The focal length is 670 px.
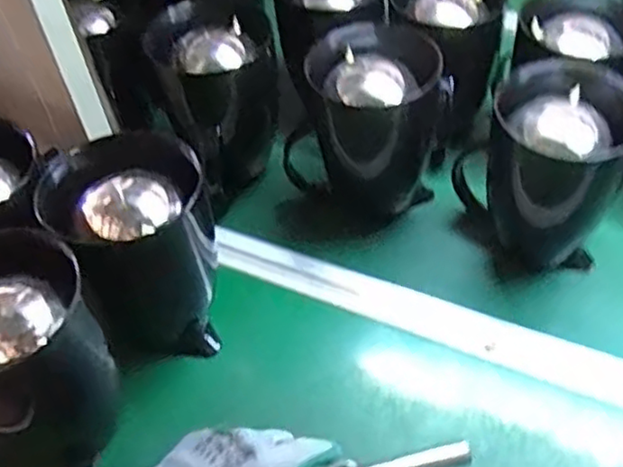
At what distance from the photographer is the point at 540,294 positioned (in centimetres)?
71.1

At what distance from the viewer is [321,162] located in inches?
28.61

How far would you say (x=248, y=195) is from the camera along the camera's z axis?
809mm

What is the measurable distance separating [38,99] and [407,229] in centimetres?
47.1

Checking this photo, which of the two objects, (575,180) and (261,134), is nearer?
(575,180)

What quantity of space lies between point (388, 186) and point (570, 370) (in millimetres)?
266

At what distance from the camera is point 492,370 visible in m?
0.62

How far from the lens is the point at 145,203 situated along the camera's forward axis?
1.843 feet

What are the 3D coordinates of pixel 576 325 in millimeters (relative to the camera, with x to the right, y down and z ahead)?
(285, 100, 709)

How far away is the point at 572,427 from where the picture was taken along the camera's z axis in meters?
0.58

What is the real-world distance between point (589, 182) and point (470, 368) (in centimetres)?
20.4

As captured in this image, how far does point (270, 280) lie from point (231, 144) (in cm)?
18.4

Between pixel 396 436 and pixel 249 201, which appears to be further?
pixel 249 201

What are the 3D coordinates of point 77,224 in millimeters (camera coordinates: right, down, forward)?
(-191, -7, 559)

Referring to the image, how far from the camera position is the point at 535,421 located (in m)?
0.59

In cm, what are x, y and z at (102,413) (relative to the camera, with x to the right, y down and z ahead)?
(-17.3, 14.9, 56.6)

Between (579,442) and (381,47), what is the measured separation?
1.389 ft

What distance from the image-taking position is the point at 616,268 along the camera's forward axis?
685 millimetres

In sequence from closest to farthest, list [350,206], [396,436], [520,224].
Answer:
[396,436] → [520,224] → [350,206]

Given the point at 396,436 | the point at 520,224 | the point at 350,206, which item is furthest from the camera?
the point at 350,206

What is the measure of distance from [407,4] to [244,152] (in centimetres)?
24.6

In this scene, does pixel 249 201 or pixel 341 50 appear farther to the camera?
pixel 249 201

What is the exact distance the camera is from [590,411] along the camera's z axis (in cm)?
58.8
